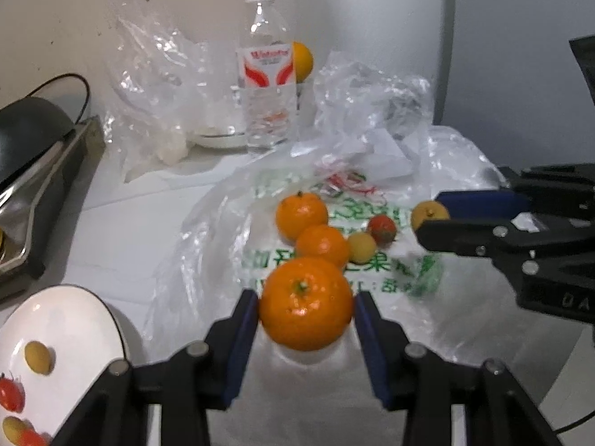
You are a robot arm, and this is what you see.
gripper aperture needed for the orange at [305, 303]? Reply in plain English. The real-world width of the orange at [305, 303] is close to 1.6 in.
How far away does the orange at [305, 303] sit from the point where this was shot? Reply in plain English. The distance between the lens and the orange at [305, 303] is 4.2 in.
